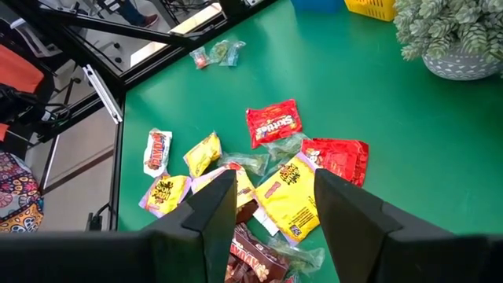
If a flashlight at the grey-green plant were aimed straight at the red packet at (274,123), which way across the photo would its beam point, left or right? Return JSON.
Answer: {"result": "left"}
If the image were mirrored left to right before planning, on which side, right or left, would the grey-green plant appear? Return JSON.
Answer: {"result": "left"}
Under the convention that brightness falls off with distance from the lens in a depth image, which object shows up more brightly, the red packet at (274,123) or the grey-green plant? Return JSON.
Answer: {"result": "the grey-green plant"}
Suppose someone insists the grey-green plant is not farther from the camera than the red packet at (274,123). Are they right or wrong? Return JSON.
Answer: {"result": "right"}
